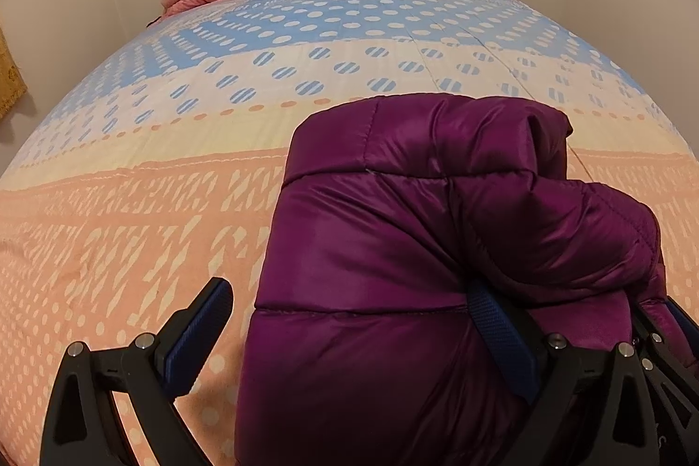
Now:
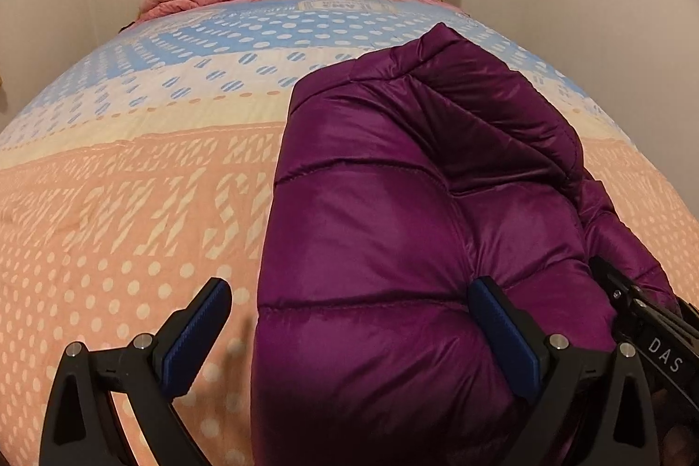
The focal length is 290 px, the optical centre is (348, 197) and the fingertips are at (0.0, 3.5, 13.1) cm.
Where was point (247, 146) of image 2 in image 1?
[250, 185]
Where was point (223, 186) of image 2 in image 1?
[218, 245]
